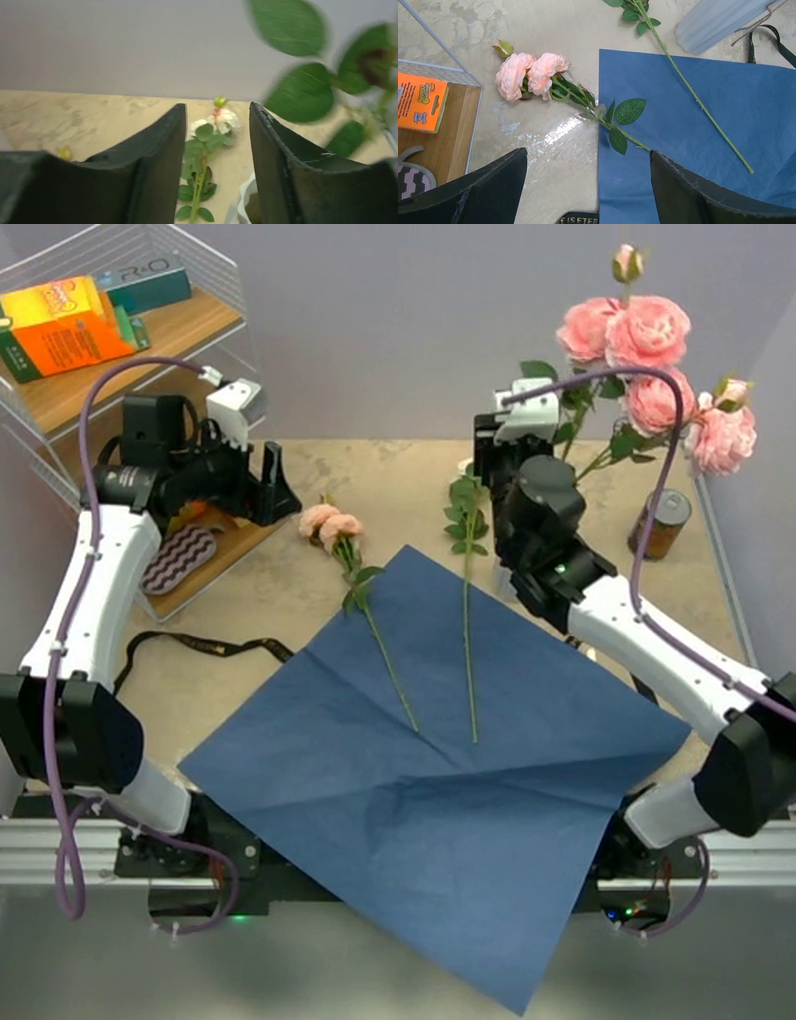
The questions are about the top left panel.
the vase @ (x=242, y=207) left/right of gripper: Right.
